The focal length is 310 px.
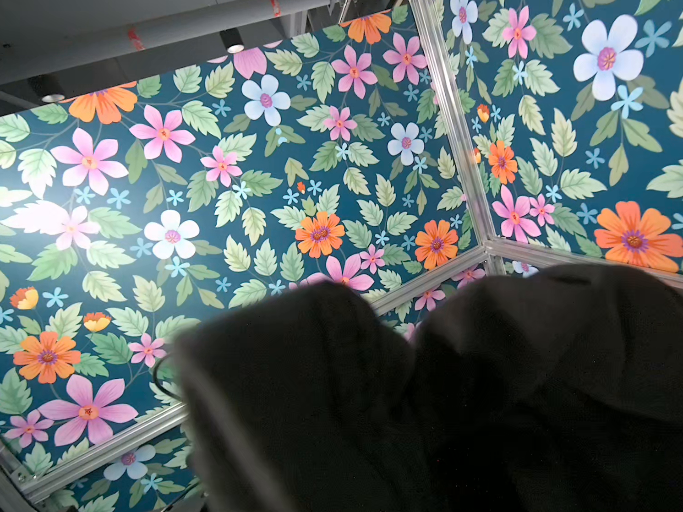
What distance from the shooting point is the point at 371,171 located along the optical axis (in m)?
0.683

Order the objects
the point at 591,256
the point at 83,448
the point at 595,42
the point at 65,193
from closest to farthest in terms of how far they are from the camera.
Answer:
the point at 595,42, the point at 591,256, the point at 65,193, the point at 83,448

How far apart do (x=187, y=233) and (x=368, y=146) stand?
40.1 centimetres

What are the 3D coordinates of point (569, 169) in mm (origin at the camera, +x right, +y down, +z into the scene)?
(369, -132, 444)

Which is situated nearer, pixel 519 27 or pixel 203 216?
pixel 519 27

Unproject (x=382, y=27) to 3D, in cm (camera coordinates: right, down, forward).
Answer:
(9.0, -45.7, 63.7)

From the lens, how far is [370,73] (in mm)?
649

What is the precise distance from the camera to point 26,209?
0.599 m

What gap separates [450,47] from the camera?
1.975 feet

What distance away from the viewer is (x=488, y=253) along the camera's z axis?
0.730 m

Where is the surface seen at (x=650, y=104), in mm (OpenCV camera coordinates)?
(364, -168, 305)

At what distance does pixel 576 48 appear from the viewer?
0.362 m

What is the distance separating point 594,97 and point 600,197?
5.47 inches

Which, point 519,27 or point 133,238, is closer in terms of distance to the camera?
point 519,27

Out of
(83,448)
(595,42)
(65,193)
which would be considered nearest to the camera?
(595,42)

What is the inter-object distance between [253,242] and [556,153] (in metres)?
0.585

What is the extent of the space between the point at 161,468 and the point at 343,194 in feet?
2.140

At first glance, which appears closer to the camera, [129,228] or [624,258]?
[624,258]

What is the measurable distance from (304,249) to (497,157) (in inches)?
17.65

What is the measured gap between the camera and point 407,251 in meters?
0.729

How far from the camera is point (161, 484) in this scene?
71.7 cm

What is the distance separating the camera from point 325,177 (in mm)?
671

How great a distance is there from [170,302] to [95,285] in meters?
0.118
